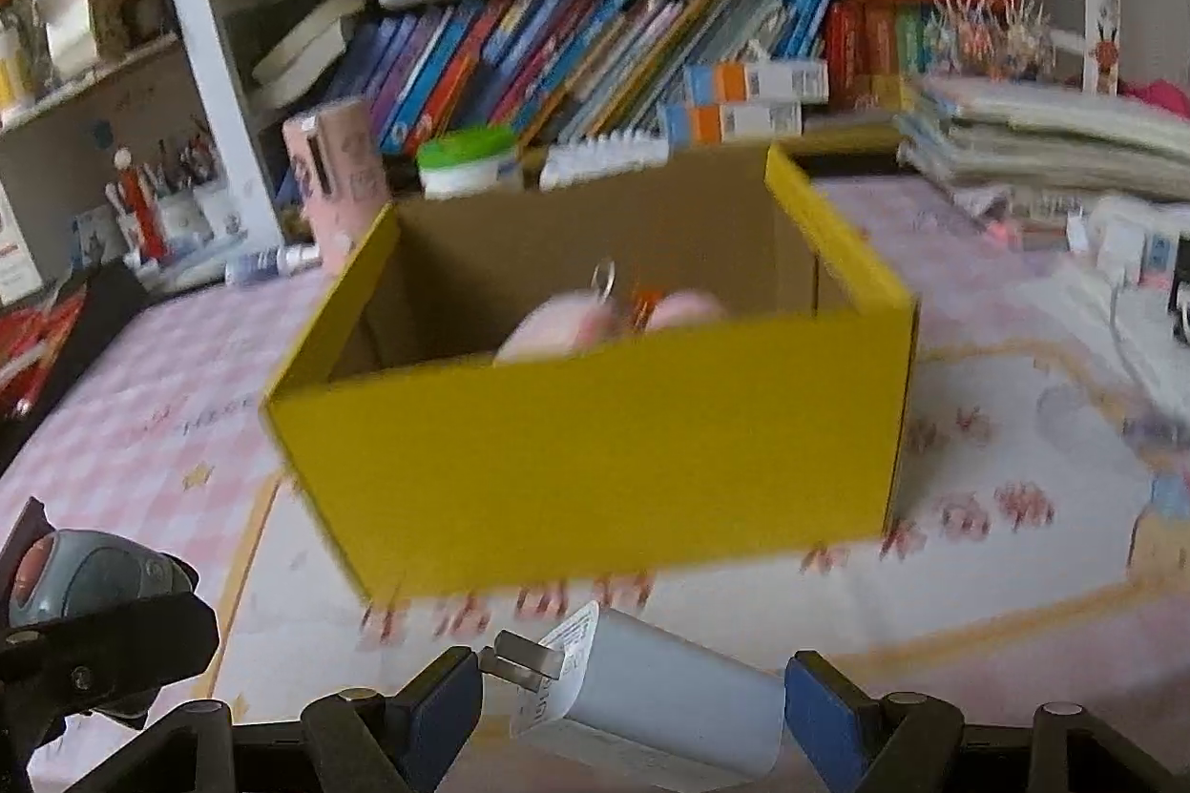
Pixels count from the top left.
If someone wrote a plus sign in front of their answer for the length of the white charger plug minus the length of the yellow box at [445, 469], did they err? Yes.
If the ratio of the length of the yellow box at [445, 469] to the length of the white charger plug were reported as less than 1, would that be an error? Yes.
